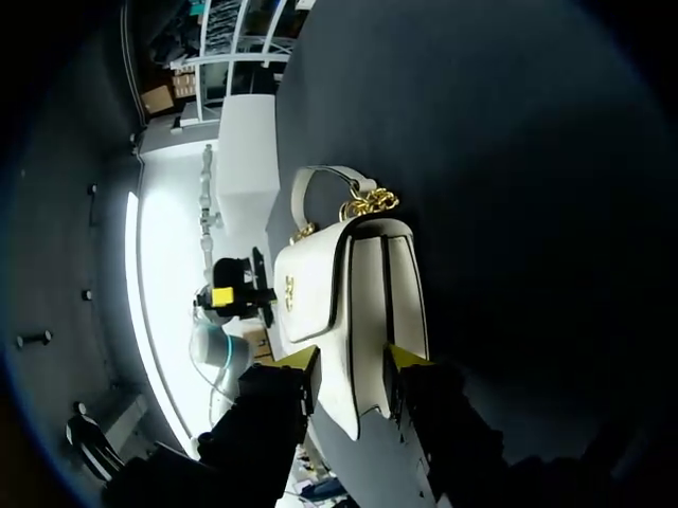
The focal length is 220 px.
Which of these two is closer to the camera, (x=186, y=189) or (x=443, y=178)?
(x=443, y=178)

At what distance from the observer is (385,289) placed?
12.3 cm

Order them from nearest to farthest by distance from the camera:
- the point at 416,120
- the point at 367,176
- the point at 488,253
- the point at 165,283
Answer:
the point at 488,253 → the point at 416,120 → the point at 367,176 → the point at 165,283

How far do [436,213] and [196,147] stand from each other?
3.47 meters

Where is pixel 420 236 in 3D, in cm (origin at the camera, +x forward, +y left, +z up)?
(12.6, -4.0, 1.5)

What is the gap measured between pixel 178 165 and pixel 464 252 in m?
3.38

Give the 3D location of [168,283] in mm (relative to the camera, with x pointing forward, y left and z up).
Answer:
(1934, 2069, -229)

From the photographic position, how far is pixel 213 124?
236.8 centimetres

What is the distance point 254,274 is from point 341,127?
68.04 inches

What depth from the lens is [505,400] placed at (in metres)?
0.08

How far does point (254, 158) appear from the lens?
0.43m

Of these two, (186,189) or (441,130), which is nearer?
(441,130)

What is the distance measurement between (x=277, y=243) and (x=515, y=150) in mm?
561

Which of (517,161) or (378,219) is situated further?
(378,219)

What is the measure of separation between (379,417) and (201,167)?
3.22 meters

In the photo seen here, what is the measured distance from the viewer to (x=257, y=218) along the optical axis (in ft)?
2.02

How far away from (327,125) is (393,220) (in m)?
0.16

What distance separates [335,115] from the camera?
19.6 cm

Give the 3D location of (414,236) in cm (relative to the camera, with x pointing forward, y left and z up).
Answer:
(13.0, -3.8, 1.6)

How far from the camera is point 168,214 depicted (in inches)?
79.82

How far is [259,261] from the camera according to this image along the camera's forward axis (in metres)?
1.76

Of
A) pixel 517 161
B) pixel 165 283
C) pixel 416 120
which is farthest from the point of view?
pixel 165 283

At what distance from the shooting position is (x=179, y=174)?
7.015ft
